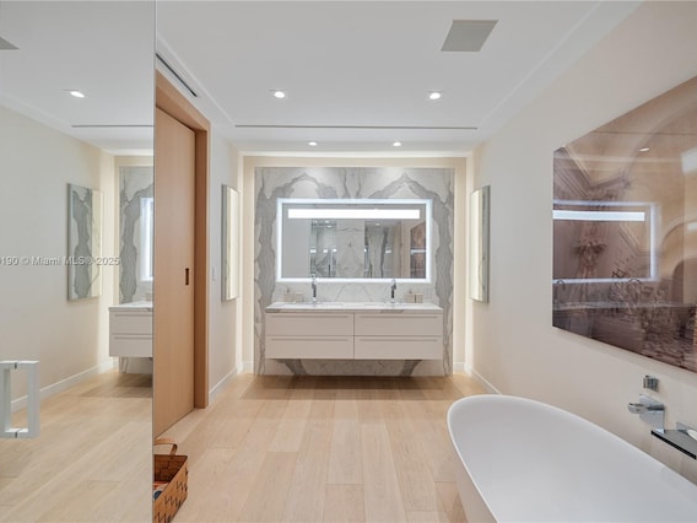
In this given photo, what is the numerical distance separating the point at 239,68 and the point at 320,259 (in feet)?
7.64

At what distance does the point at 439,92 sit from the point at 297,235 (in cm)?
227

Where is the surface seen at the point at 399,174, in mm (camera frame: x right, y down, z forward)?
(571, -966, 4308)

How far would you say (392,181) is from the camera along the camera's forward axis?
14.1 ft

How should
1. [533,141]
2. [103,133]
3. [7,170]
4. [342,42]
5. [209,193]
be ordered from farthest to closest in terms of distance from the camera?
[209,193]
[533,141]
[342,42]
[103,133]
[7,170]

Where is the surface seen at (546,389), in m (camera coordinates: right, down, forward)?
(1.29, 0.83, 2.49)

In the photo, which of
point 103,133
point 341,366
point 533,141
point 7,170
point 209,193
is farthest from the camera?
point 341,366

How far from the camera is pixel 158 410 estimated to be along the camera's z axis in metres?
2.75

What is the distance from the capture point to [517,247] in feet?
9.83

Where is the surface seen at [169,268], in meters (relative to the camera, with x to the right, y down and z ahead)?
(-1.31, 0.05, 2.87)

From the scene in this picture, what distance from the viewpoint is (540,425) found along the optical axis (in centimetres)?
201

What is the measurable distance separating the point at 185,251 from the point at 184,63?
1416 mm

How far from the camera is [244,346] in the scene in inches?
174

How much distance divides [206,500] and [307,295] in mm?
2485

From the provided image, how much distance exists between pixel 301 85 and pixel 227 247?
179 centimetres

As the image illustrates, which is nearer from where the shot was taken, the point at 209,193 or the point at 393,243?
the point at 209,193

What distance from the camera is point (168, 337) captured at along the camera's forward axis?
285 cm

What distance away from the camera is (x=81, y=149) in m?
0.89

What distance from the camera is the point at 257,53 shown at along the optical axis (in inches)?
87.7

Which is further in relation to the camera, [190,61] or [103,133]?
[190,61]

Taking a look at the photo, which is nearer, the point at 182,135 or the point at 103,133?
the point at 103,133

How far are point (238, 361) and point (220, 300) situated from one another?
1.02m

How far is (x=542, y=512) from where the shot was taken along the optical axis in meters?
1.80
